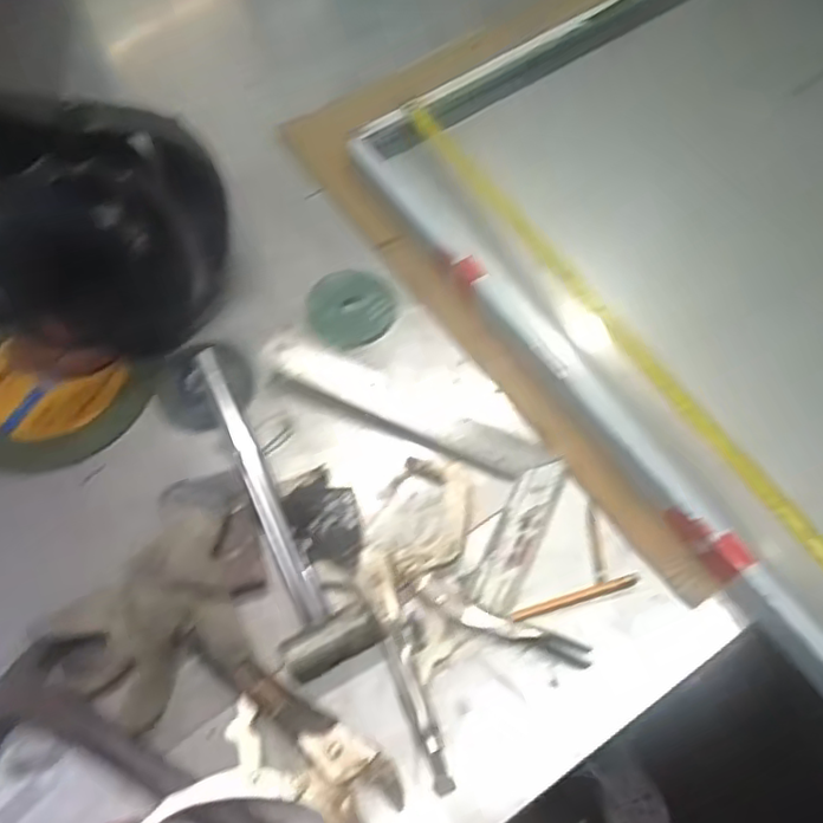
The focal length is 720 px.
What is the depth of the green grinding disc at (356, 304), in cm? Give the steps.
Opposite edges: (305, 310), (397, 310)
Physical size across the view ≈ 9.4 cm
Size in the image = 397 − 305 = 92 px
Depth = focal length × physical size ÷ size in the image = 720 × 9.4 ÷ 92 = 73.6 cm
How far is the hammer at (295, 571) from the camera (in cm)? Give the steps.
Opposite edges: (195, 354), (366, 648)
Physical size across the view ≈ 29.2 cm
Size in the image = √((366 − 195)² + (648 − 354)²) = 340 px
Depth = focal length × physical size ÷ size in the image = 720 × 29.2 ÷ 340 = 61.8 cm
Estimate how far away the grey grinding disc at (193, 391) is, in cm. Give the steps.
Opposite edges: (155, 386), (254, 386)
Physical size across the view ≈ 9.6 cm
Size in the image = 254 − 155 = 99 px
Depth = focal length × physical size ÷ size in the image = 720 × 9.6 ÷ 99 = 69.8 cm
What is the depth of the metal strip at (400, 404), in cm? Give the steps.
Opposite edges: (265, 346), (535, 468)
Physical size across the view ≈ 27.2 cm
Size in the image = √((535 − 265)² + (468 − 346)²) = 296 px
Depth = focal length × physical size ÷ size in the image = 720 × 27.2 ÷ 296 = 66.2 cm
